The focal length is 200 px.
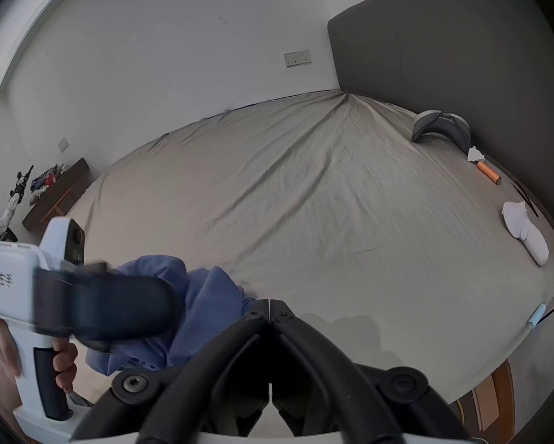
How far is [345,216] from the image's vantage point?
0.284m

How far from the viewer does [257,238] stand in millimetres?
295

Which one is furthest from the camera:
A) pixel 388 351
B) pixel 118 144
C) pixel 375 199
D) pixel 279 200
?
pixel 118 144

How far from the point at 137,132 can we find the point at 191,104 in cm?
50.1

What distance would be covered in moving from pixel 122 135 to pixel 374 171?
1726 mm

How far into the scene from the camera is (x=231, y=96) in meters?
1.120

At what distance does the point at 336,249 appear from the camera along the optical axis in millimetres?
249

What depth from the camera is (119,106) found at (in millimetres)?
975

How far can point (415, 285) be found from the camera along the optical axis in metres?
0.185

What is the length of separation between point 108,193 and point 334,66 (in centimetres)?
153.9

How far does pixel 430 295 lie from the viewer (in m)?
0.171

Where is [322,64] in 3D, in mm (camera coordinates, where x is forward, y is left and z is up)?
(1015, -315, 1055)

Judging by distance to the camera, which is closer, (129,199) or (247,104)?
(129,199)

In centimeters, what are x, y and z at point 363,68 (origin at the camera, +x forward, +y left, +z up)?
(71.0, -43.5, 75.3)

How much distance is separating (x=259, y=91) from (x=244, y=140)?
2.552 ft

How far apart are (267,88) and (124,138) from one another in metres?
1.179

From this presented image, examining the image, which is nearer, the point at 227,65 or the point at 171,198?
the point at 171,198

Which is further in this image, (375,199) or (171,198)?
(171,198)

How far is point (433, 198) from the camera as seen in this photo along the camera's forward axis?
0.264 metres

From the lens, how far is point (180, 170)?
1.920 ft

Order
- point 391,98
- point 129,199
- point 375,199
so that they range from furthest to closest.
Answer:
point 391,98 → point 129,199 → point 375,199

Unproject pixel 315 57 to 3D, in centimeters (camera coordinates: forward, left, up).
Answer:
(97.9, -27.1, 108.9)

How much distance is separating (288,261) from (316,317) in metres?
0.085
